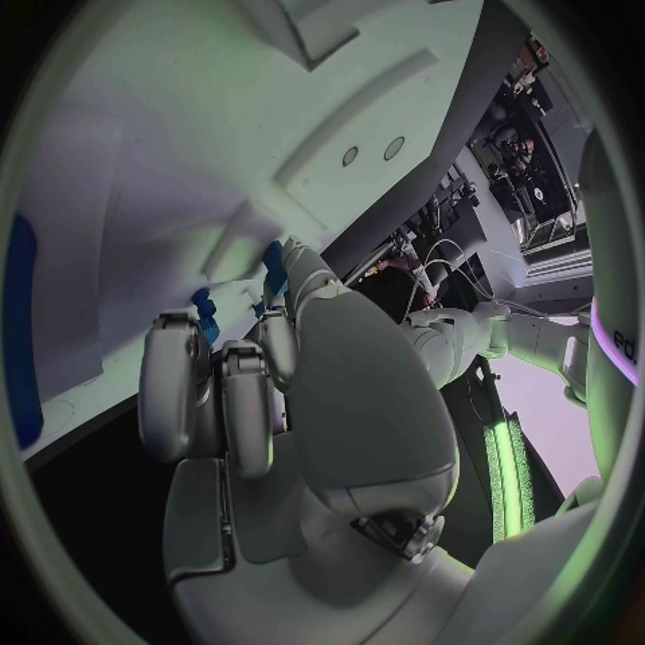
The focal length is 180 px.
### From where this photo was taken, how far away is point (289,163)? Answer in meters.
Maybe 0.080 meters.

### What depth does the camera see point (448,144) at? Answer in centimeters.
It's 18.6 centimeters away.

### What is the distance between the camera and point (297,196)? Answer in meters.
Maybe 0.098 meters.

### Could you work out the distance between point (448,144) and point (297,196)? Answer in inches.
Looks like 11.1 inches.

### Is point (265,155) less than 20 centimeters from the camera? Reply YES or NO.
YES

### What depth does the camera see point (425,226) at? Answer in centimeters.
I'd say 65.5 centimeters.

